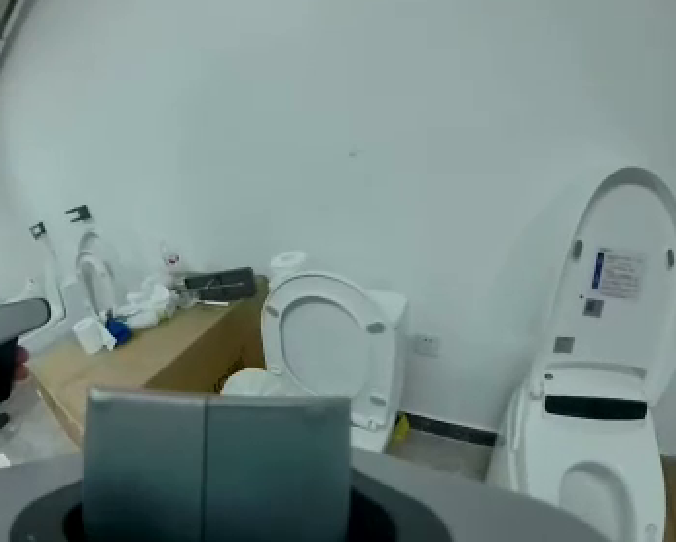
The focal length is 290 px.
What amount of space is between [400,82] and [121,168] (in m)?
1.250

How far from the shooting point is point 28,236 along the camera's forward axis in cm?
192.9

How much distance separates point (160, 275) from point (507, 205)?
122.6 centimetres

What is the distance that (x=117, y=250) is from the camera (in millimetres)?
1411

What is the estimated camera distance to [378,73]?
0.708 m

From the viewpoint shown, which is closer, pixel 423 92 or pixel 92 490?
pixel 92 490

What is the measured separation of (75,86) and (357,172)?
1.517 m

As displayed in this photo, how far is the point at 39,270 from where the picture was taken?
203.6cm

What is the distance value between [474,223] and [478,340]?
14.37 inches

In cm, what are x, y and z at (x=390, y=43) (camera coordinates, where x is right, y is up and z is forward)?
(16.3, 55.5, 66.7)

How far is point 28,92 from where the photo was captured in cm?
110.7

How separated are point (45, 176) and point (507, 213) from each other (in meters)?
2.634

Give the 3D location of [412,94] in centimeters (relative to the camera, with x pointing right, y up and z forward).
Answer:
(20.3, 43.2, 71.0)

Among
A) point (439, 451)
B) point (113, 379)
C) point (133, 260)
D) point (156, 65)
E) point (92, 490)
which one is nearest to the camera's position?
point (92, 490)

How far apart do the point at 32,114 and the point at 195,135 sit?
163.7cm

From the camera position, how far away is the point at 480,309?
882 millimetres

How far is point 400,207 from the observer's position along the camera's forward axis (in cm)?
84.2

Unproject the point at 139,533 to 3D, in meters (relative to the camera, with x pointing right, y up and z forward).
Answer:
(-0.044, -0.067, 0.045)

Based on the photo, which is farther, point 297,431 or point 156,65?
point 156,65

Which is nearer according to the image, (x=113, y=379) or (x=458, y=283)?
(x=113, y=379)

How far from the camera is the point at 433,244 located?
0.856m

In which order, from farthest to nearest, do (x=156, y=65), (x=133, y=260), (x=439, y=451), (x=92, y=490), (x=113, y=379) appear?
(x=133, y=260), (x=439, y=451), (x=156, y=65), (x=113, y=379), (x=92, y=490)

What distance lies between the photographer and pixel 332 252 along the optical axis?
38.27 inches
